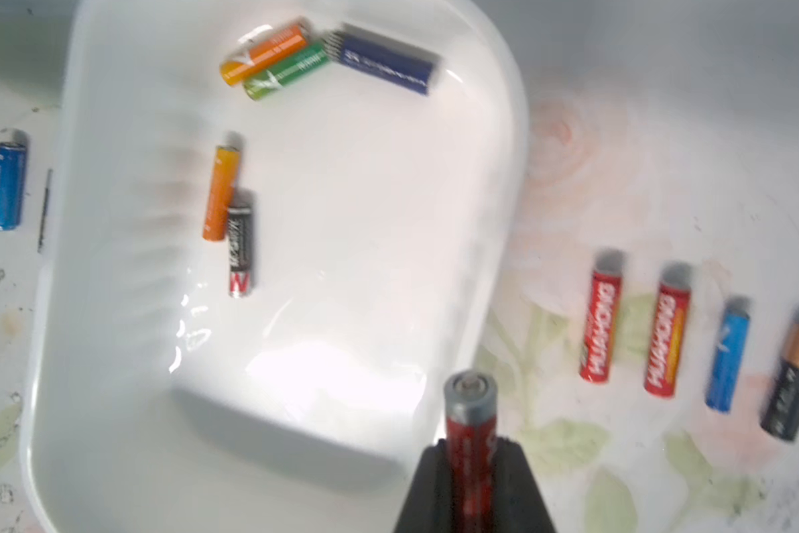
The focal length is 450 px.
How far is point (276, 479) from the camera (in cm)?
23.5
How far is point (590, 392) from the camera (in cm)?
21.8
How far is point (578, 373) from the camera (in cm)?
21.8
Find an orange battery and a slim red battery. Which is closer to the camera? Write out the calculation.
Orange battery: at (291, 37), depth ≈ 20.4 cm
Slim red battery: at (470, 389), depth ≈ 8.4 cm
Compare the depths: 8.4 < 20.4
Answer: slim red battery
